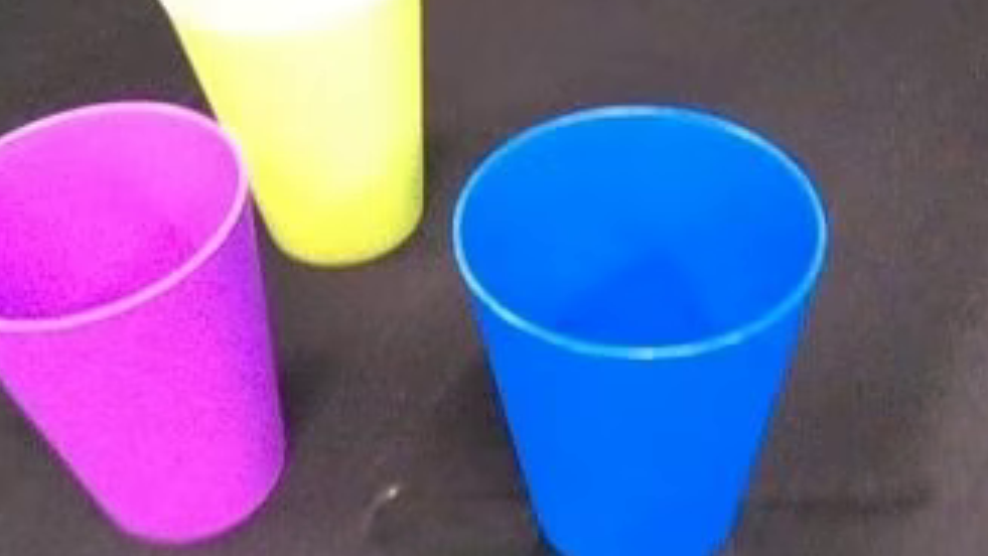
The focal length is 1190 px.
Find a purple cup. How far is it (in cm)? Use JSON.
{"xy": [86, 249], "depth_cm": 26.1}
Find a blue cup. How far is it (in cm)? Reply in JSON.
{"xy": [636, 243], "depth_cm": 24.3}
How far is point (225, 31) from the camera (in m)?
0.262
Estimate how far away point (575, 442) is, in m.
0.208
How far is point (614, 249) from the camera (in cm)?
24.4
